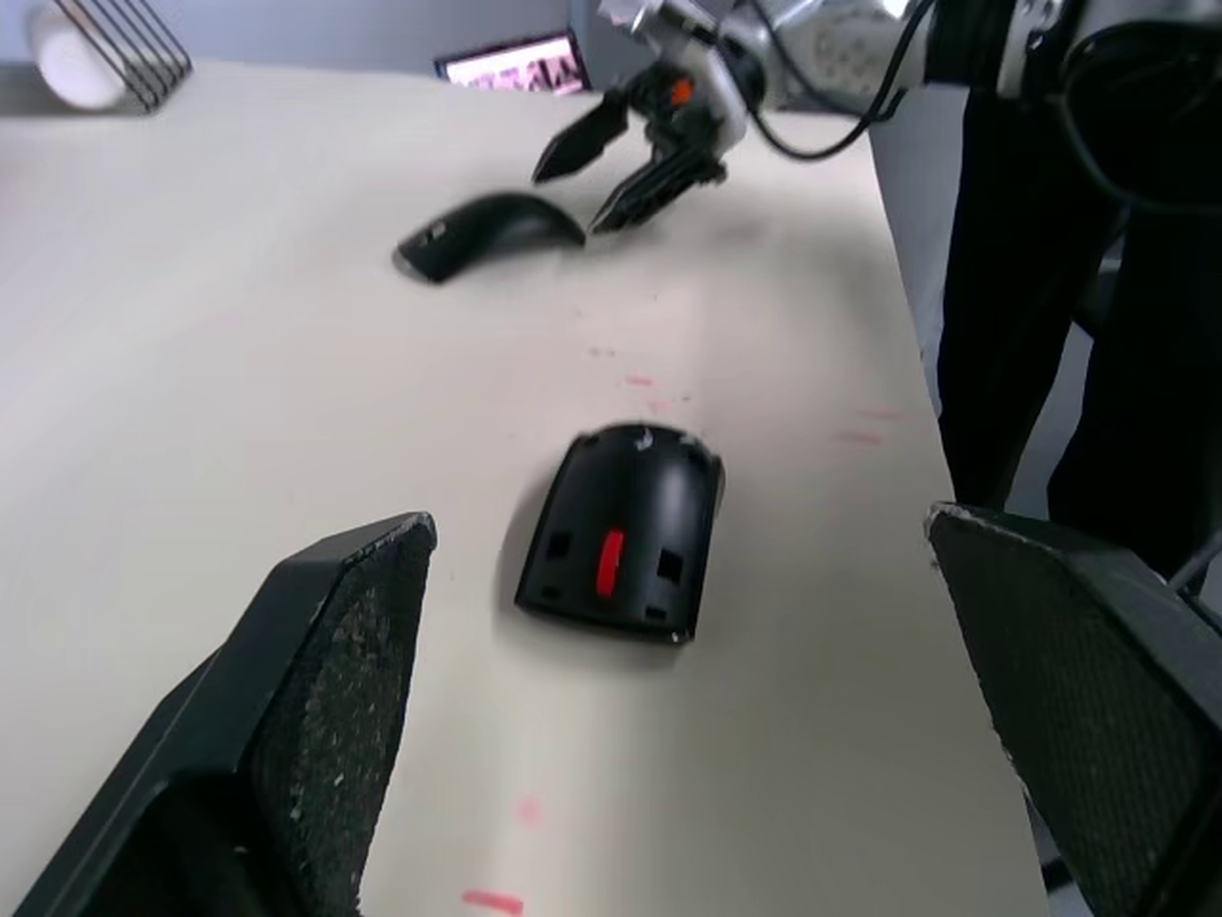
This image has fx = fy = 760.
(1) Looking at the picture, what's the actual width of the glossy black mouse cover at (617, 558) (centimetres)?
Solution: 5.4
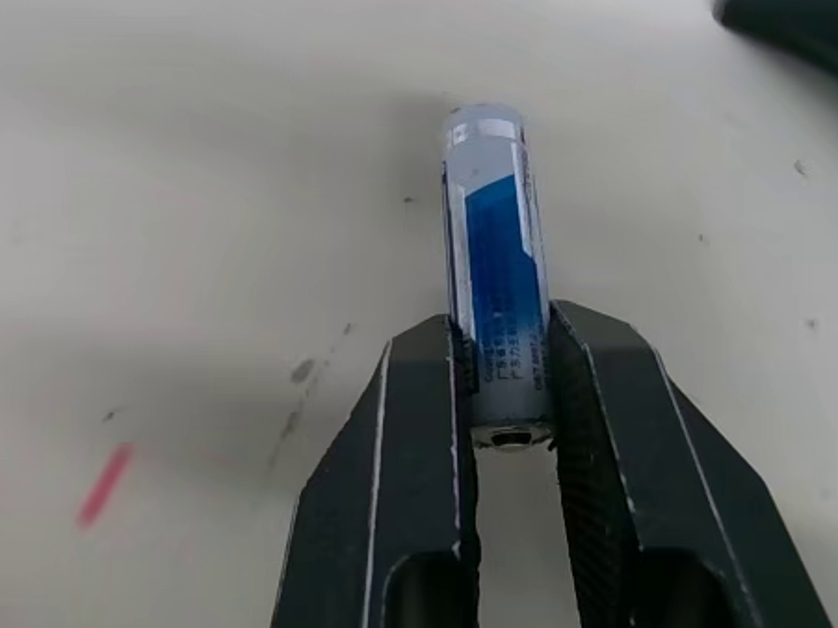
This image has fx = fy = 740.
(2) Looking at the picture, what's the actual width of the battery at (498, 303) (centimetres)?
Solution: 1.3
